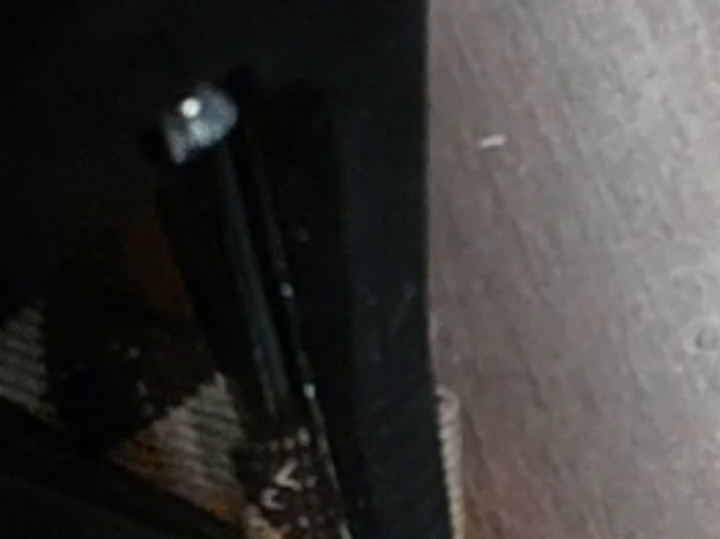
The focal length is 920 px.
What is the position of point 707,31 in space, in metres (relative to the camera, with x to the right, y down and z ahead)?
(0.046, -0.032, 0.114)

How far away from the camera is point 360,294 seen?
3.00 inches

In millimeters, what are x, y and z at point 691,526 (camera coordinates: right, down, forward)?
(41, 32, 107)

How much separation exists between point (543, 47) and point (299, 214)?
5.4cm

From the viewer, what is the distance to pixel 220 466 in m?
0.11

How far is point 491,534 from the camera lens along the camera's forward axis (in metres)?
0.11

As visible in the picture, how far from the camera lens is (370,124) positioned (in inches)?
2.75

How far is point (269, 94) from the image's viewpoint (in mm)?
63

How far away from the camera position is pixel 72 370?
0.11 metres

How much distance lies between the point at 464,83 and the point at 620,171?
0.076 ft

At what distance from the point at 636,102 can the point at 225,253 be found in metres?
0.06

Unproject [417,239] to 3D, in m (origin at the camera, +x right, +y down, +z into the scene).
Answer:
(0.005, -0.003, 0.077)

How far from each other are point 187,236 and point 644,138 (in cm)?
5.8

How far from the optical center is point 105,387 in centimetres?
11.2

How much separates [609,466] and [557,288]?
23mm

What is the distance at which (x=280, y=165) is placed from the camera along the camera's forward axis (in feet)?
0.25

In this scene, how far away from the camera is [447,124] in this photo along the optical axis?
0.12 m
